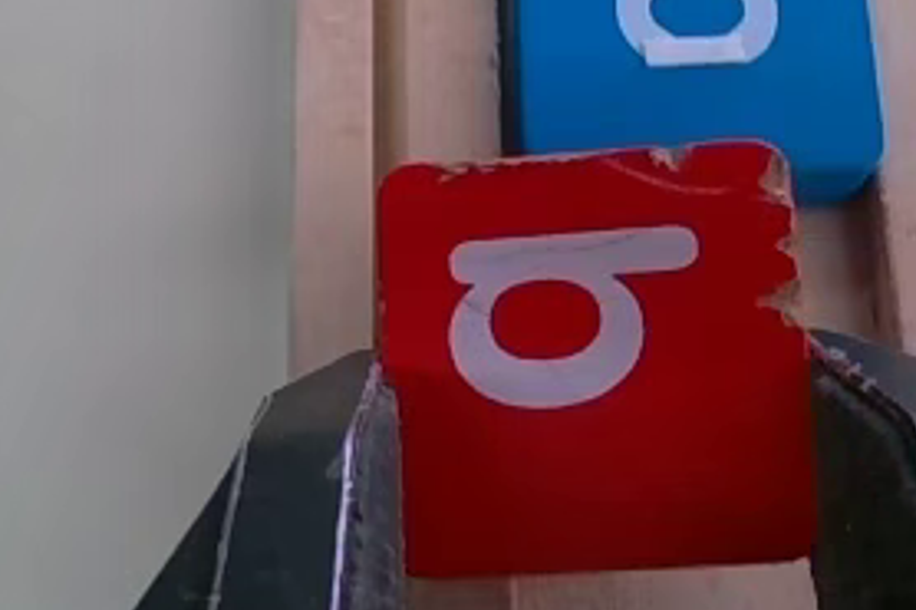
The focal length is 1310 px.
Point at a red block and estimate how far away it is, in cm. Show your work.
Location: (594, 347)
Opposite edges: (391, 378), (806, 347)
Apparent size = sqrt((806 - 391)**2 + (378 - 347)**2) = 416 px
Actual size ~ 3.0 cm
Depth = focal length * actual size / apparent size = 1310 * 3.0 / 416 = 9.4 cm
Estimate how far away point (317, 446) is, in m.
0.083
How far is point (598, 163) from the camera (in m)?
0.099
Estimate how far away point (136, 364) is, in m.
0.114
